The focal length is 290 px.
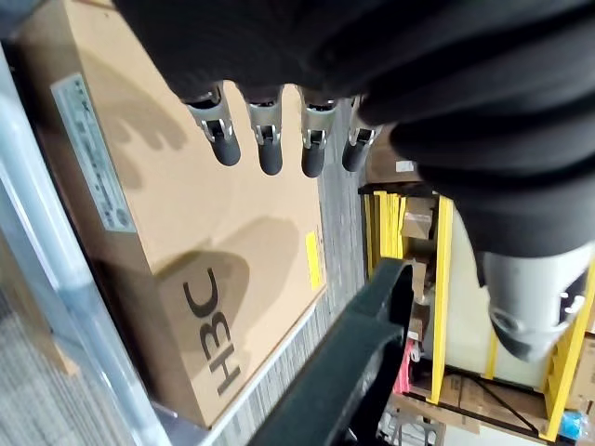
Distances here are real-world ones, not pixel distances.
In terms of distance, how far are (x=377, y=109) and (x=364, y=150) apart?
113 mm

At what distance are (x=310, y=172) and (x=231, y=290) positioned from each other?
0.656 feet

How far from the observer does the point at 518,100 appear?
4.9cm

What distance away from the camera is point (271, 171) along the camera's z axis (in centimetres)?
16.9

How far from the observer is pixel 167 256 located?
255 millimetres

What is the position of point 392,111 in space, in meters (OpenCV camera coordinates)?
(0.019, -0.027, 0.062)

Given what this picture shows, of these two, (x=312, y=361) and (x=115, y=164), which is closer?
(x=312, y=361)

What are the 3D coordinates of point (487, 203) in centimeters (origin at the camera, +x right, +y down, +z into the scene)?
(4.4, -0.9, 7.0)

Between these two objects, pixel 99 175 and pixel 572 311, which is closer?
pixel 572 311

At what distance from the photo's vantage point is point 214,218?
0.303 meters

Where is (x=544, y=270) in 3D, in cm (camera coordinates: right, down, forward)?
(7.1, 0.9, 8.5)

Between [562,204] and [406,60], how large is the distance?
46mm

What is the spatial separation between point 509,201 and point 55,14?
0.925ft

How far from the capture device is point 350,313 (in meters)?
0.076

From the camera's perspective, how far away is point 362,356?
0.199 feet

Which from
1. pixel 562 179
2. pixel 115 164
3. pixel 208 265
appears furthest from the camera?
pixel 208 265

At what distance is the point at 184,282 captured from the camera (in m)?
0.271

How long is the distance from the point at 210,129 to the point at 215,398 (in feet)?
0.964

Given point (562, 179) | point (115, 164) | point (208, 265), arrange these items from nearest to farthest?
1. point (562, 179)
2. point (115, 164)
3. point (208, 265)

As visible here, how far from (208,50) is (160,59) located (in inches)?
0.54

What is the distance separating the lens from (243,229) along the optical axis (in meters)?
0.344

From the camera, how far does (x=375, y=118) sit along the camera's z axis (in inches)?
2.74

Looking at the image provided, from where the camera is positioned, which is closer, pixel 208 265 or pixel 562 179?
pixel 562 179
